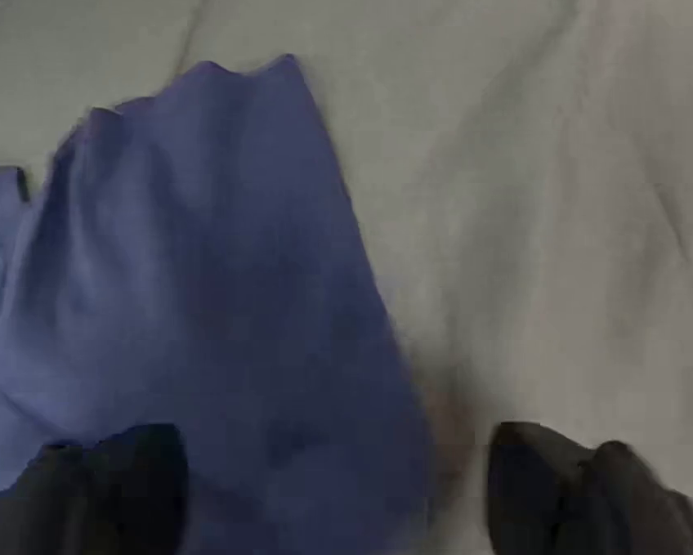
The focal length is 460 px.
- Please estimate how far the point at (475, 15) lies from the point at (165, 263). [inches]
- About 7.3 in.
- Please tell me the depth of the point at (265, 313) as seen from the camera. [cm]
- About 15.6 cm.
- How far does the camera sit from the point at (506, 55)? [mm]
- About 183 mm.
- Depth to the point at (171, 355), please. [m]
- About 0.154 m.
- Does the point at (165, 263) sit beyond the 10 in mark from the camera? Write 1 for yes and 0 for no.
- 0
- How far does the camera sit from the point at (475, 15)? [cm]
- About 19.9 cm.
